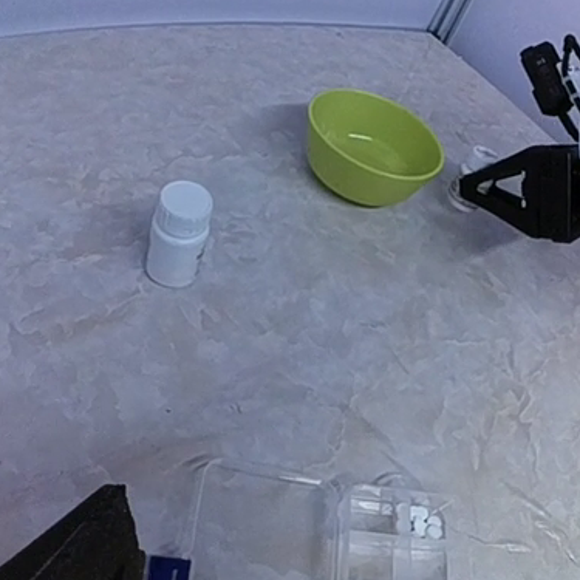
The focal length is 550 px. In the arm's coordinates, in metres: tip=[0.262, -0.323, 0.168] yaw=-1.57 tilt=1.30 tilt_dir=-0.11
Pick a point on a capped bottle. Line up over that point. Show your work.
Capped bottle: at (180, 235)
Going straight down, the gripper lands: below the image
Error right in the image ~ -0.057 m
Error up in the image ~ 0.175 m
Image right, in the arm's axes = (cos(yaw), sin(yaw)) = (cos(-1.57), sin(-1.57)) = (0.001, -1.000)
Image up, in the arm's axes = (-sin(yaw), cos(yaw)) = (1.000, 0.001)
Move = error right * image right + error up * image up = -0.057 * (0.001, -1.000) + 0.175 * (1.000, 0.001) = (0.175, 0.057) m
New position = tip + move = (0.262, -0.323) + (0.175, 0.057) = (0.437, -0.266) m
Length of the move = sqrt(0.175**2 + 0.057**2) = 0.184 m
Already lined up (within 0.02 m)? 0.184 >= 0.02, so no
